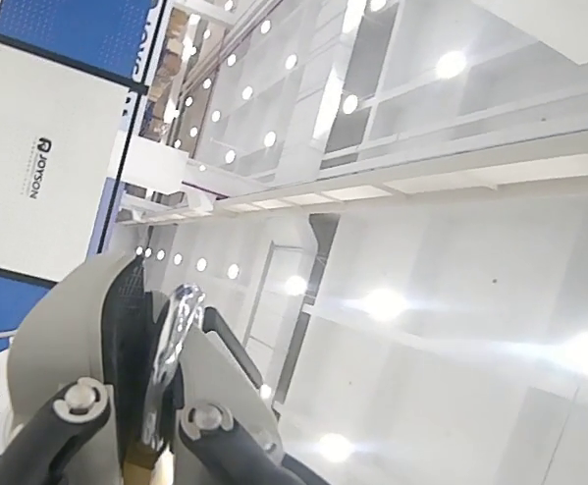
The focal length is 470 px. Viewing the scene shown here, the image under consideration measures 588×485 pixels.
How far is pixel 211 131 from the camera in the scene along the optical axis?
24.634 feet

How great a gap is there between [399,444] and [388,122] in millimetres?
3408

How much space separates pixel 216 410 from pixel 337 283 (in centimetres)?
594.2

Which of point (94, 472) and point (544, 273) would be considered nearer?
point (94, 472)

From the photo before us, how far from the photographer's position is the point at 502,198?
5264 millimetres

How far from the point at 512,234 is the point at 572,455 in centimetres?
200.3

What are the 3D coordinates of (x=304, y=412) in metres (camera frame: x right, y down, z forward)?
(0.161, 2.038, 5.706)

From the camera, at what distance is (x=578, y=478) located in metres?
4.319

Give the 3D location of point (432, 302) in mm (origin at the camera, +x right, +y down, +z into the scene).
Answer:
(1371, 630, 5276)

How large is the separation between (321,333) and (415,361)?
45.48 inches

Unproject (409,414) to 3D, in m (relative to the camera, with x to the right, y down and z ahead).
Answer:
(1.169, 1.749, 5.059)

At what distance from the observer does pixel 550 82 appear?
16.198ft

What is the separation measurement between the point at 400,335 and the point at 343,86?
296.7 cm

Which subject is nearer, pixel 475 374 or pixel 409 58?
pixel 475 374

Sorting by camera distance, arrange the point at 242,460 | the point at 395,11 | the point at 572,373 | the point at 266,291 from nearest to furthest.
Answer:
1. the point at 242,460
2. the point at 572,373
3. the point at 395,11
4. the point at 266,291

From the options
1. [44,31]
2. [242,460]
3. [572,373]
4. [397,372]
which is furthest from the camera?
[397,372]

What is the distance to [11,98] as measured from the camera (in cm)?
258.6

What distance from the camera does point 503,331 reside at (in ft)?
15.965

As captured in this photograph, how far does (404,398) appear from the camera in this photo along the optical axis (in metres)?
5.139

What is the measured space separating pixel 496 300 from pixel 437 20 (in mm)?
2895

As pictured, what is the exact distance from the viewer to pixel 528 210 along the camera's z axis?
16.788ft

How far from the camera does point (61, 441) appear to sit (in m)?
0.074

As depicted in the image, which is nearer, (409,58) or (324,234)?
(409,58)
